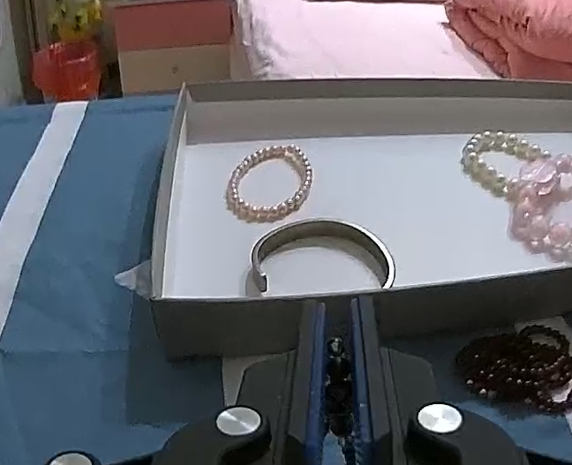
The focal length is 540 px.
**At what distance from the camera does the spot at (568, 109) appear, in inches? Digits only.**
15.2

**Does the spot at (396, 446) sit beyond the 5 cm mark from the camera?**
yes

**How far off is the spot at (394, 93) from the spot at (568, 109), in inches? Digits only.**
5.9

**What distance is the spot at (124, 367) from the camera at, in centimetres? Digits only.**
21.4

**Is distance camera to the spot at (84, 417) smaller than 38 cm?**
yes

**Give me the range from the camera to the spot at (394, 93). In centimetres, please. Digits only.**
37.2

